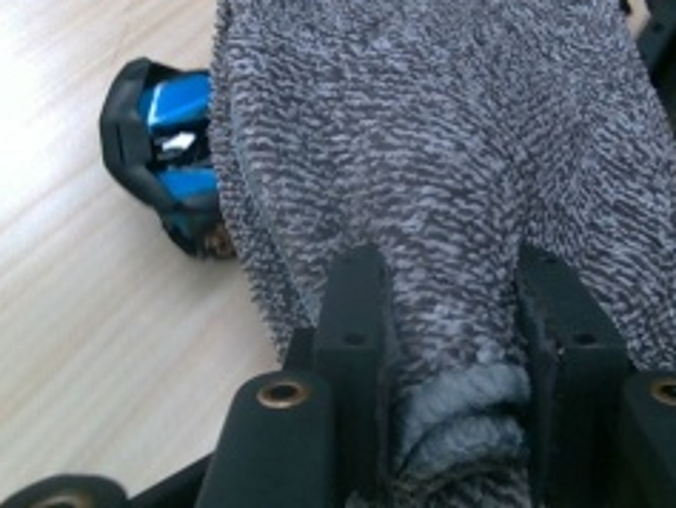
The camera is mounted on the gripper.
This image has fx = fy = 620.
Not the pixel distance, the real one: how far is the blue toy car at (166, 149) from the spot at (312, 383)? No need to be exact. Reply in plain English.
The estimated distance from the spot at (312, 383) to the blue toy car at (166, 149) is 6 inches.
I need the depth offset of the blue toy car at (166, 149) relative to the spot at (312, 383), please. No need to be exact. Reply in plain English.
The depth of the blue toy car at (166, 149) exceeds that of the spot at (312, 383) by 5 inches.
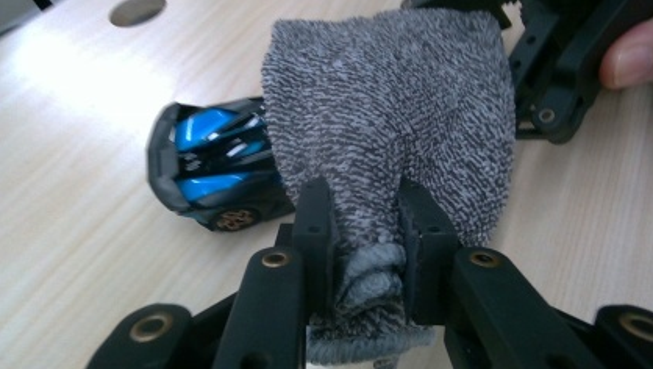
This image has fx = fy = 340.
Not the pixel distance, the real one: how far is the grey cloth at (388, 114) from the spot at (455, 260)? No need to be exact. Reply in plain English.
The estimated distance from the spot at (455, 260) to the grey cloth at (388, 114) is 2 inches.
I need the depth offset of the blue toy car at (211, 164) relative to the grey cloth at (388, 114), please. No need to be exact. Reply in plain English.
The depth of the blue toy car at (211, 164) exceeds that of the grey cloth at (388, 114) by 2 inches.
